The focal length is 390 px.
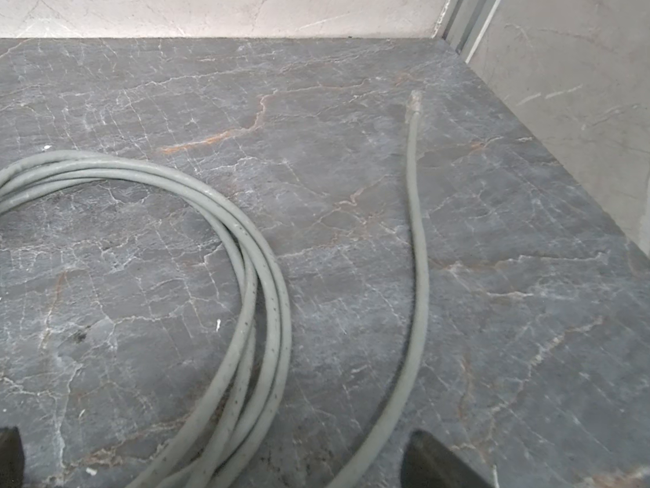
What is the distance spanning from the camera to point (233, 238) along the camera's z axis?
225mm

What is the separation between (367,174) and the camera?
28.8 cm

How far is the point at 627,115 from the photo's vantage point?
36.2cm

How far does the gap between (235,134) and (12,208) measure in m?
0.160

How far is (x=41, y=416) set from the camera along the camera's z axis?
0.144 metres

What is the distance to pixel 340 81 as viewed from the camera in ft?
1.181

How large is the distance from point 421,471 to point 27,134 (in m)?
0.296

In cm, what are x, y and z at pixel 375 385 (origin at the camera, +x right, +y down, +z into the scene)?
(2.0, 6.1, 19.7)

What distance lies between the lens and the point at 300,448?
171mm

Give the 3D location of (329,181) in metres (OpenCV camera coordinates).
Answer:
(0.000, -0.040, 0.275)

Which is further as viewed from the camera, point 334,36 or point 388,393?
point 334,36

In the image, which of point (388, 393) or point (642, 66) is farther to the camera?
point (642, 66)

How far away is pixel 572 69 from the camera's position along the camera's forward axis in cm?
39.2

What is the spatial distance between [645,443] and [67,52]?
1.467 ft

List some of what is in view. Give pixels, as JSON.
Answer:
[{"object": "grey cable coil", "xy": [267, 297]}]

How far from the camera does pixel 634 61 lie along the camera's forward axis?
1.171ft

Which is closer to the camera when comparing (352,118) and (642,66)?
(352,118)

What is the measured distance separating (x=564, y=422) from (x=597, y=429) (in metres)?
0.013
